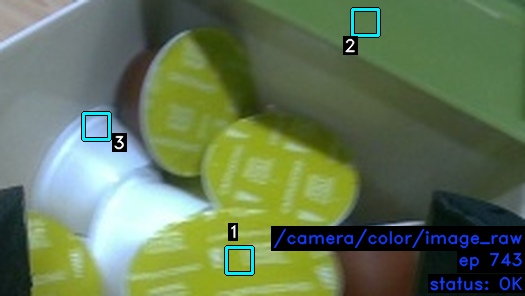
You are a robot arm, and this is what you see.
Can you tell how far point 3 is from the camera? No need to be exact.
roughly 18cm
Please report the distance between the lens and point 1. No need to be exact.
roughly 13cm
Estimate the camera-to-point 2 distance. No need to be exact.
roughly 17cm
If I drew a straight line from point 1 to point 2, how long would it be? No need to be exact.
roughly 9cm
